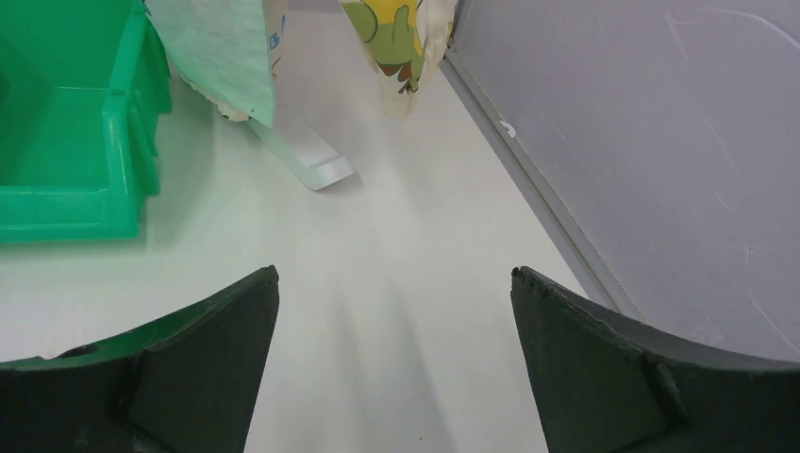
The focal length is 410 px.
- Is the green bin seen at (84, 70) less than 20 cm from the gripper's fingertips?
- No.
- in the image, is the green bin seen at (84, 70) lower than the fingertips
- No.
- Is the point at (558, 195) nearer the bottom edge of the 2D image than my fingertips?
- No.
